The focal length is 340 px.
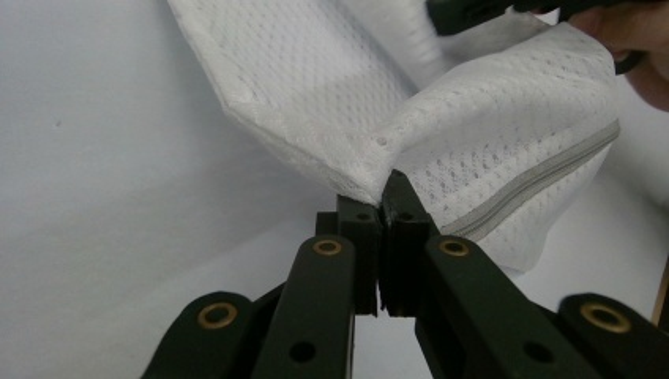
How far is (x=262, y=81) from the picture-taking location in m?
0.144

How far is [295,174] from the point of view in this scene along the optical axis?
5.56 inches

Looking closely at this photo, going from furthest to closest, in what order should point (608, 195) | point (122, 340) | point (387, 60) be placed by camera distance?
point (608, 195), point (387, 60), point (122, 340)

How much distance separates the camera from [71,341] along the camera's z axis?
93 mm

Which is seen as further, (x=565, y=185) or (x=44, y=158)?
(x=565, y=185)

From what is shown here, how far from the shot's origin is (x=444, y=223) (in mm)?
138

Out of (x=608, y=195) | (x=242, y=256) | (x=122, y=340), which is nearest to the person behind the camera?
(x=122, y=340)

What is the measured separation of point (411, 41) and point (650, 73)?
0.153 m

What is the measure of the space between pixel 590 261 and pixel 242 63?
250mm

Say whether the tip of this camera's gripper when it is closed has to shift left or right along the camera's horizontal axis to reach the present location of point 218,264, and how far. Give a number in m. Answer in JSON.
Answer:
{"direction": "left", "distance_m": 0.050}

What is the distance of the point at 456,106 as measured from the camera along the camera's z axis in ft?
0.435

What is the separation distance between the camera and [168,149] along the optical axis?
12.3 centimetres

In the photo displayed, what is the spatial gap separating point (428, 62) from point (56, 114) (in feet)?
0.556

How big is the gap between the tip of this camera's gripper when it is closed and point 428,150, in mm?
43

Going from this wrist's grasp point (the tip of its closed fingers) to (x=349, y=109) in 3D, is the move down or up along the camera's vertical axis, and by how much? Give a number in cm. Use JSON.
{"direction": "up", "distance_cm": 4.1}

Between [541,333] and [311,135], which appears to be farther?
[311,135]

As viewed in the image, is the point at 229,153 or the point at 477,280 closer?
the point at 477,280

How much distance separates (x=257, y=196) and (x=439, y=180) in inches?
2.96

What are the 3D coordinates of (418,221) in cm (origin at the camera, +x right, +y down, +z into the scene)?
(2.0, 0.8, 8.1)

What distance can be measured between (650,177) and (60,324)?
44.2 centimetres

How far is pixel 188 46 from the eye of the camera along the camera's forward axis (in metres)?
0.139

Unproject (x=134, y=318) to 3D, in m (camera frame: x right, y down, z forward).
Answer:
(-0.059, 0.038, 0.101)

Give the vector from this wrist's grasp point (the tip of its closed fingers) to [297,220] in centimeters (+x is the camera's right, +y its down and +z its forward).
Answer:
(-2.5, 1.0, 2.5)

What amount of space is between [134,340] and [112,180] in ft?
0.165

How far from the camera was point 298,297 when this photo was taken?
6.0 cm

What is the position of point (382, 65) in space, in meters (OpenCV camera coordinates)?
(0.027, -0.069, 0.190)

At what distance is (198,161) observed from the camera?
0.415 feet
